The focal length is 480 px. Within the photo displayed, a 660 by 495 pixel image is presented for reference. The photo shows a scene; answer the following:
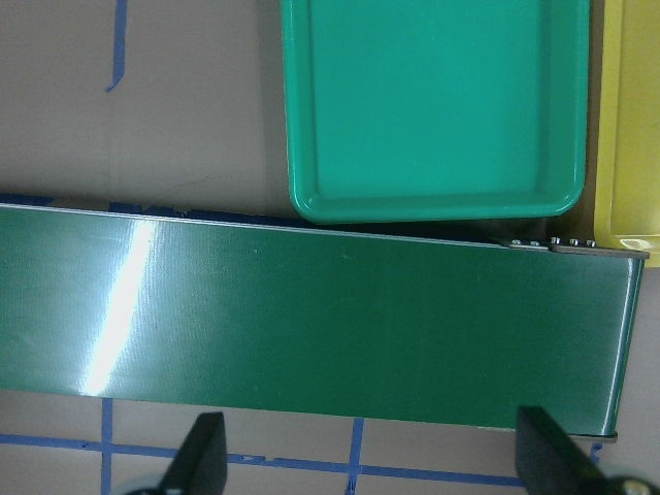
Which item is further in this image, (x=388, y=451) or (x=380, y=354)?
(x=388, y=451)

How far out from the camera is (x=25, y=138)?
433mm

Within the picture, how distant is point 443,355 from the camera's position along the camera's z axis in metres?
0.388

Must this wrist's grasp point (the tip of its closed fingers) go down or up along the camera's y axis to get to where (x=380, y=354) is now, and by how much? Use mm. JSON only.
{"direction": "down", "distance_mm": 29}

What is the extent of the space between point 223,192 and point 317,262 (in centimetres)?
12.3

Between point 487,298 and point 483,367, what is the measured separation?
5.8cm

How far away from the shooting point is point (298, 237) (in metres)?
0.373

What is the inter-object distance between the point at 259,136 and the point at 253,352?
7.43 inches

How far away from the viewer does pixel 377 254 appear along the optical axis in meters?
0.375

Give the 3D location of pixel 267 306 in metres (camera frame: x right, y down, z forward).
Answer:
(-0.051, 0.047, 0.382)

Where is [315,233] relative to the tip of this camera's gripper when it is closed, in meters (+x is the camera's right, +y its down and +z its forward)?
(-0.025, -0.069, 0.212)

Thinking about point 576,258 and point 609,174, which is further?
point 609,174

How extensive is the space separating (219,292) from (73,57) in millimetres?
250

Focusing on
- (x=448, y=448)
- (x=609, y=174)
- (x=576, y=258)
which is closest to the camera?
(x=576, y=258)

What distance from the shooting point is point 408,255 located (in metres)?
0.375

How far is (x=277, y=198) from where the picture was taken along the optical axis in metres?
0.437

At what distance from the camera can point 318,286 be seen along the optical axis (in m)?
0.379

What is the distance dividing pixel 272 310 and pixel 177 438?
0.640 ft

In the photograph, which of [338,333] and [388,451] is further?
[388,451]

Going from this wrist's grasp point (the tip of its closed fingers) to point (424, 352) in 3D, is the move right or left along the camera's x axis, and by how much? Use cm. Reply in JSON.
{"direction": "right", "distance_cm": 6.3}

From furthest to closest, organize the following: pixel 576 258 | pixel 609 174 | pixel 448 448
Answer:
pixel 448 448
pixel 609 174
pixel 576 258

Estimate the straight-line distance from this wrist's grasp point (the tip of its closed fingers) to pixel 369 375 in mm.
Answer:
236

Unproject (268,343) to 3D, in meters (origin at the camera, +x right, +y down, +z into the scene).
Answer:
(-0.051, 0.078, 0.387)

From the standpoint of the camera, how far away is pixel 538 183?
0.429 meters

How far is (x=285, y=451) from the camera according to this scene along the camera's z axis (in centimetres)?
47.3

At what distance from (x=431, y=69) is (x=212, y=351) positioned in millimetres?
302

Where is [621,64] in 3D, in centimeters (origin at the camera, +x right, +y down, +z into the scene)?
(24.9, -15.8, 41.1)
